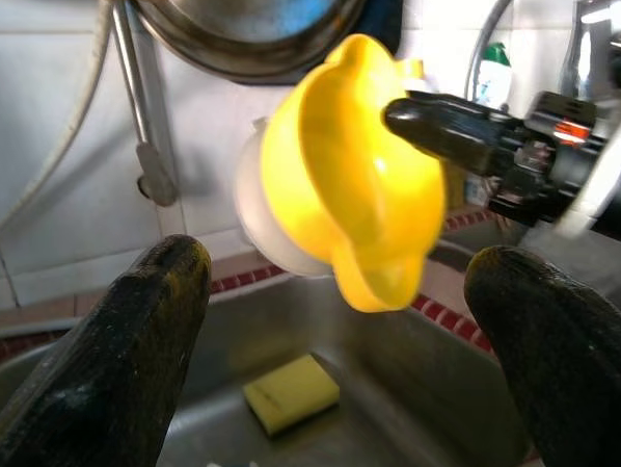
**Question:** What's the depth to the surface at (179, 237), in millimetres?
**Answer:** Its depth is about 98 mm.

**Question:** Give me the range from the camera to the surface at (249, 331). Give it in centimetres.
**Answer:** I'd say 49.2 cm.

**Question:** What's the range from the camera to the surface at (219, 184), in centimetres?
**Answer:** That's 52.5 cm.

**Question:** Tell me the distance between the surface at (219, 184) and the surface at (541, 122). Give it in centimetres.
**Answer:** Just about 39.2 cm.

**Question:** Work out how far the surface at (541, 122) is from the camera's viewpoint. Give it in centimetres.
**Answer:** It's roughly 20.7 cm from the lens.

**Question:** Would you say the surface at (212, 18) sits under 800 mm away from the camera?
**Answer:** yes

